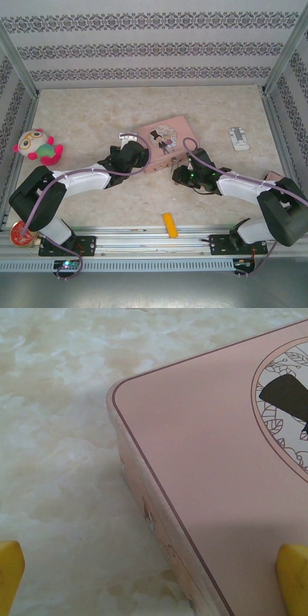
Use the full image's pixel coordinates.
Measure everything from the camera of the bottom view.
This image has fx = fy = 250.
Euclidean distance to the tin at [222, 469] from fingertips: 2 in
